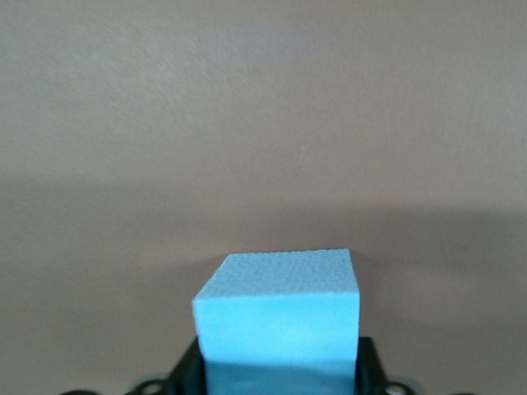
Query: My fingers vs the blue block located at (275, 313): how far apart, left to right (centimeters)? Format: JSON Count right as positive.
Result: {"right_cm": -0.2}
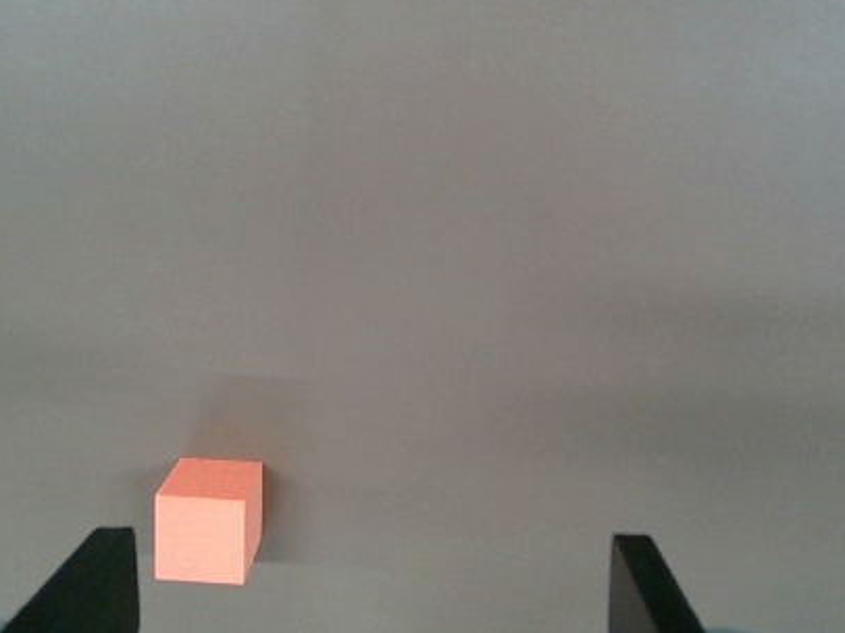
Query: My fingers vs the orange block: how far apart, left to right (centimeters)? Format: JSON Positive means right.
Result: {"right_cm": -13.6}
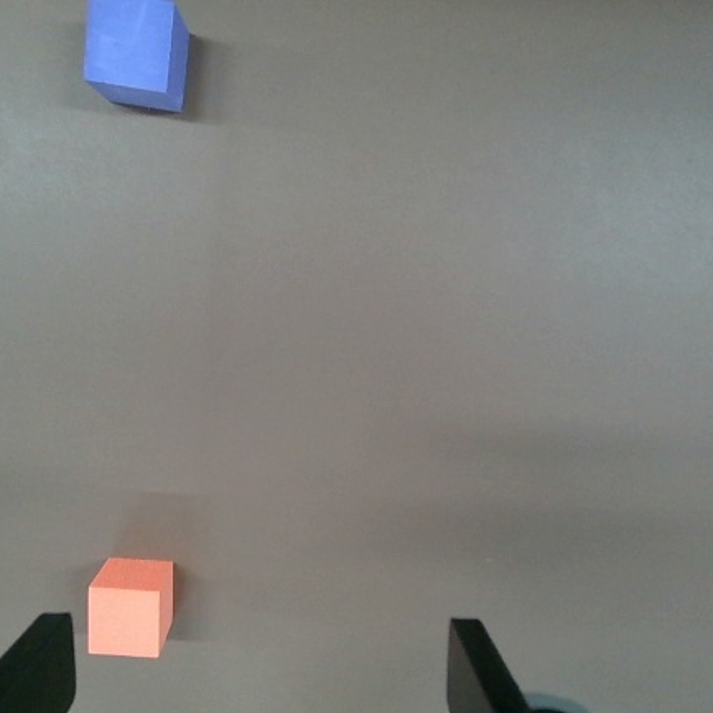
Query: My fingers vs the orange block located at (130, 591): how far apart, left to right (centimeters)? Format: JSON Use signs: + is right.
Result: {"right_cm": -13.6}
